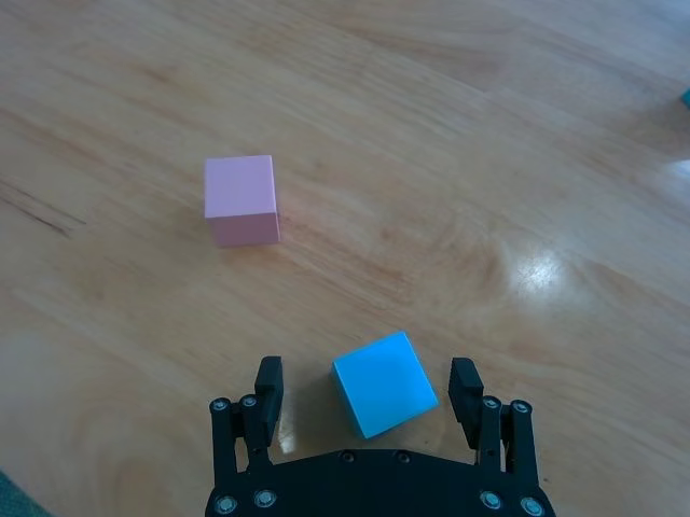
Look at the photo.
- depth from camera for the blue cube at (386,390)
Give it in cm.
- 15.2 centimetres
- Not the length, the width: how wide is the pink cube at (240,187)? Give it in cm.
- 2.9 centimetres
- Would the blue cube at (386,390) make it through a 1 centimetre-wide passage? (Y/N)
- N
